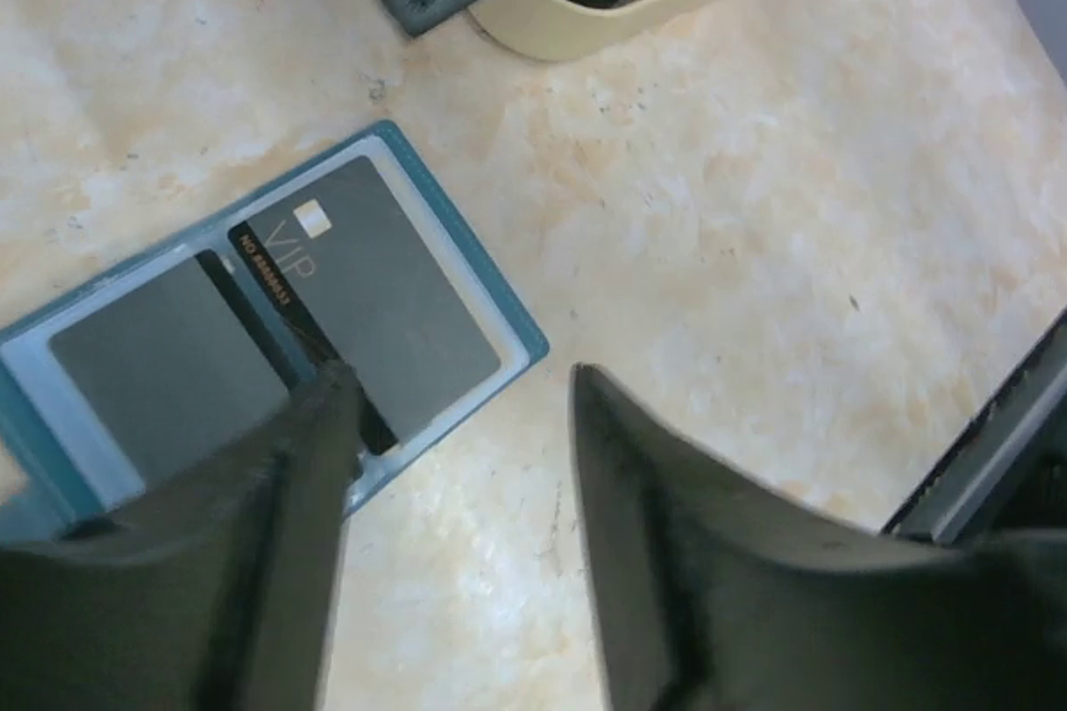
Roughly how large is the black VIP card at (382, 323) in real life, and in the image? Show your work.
Physical size ≈ 8.5 cm
Opposite edges: (294, 192), (441, 412)
Size in pixels = √((441 − 294)² + (412 − 192)²) = 265 px
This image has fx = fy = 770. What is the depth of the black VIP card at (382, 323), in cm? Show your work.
Distance = focal length × physical size / size in pixels = 770 × 8.5 / 265 = 24.7 cm
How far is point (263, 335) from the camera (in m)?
0.235
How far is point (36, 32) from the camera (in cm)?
23.8
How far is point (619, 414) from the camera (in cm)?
11.4
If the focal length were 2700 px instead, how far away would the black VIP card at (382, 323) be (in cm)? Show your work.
Distance = focal length × physical size / size in pixels = 2700 × 8.5 / 265 = 86.6 cm
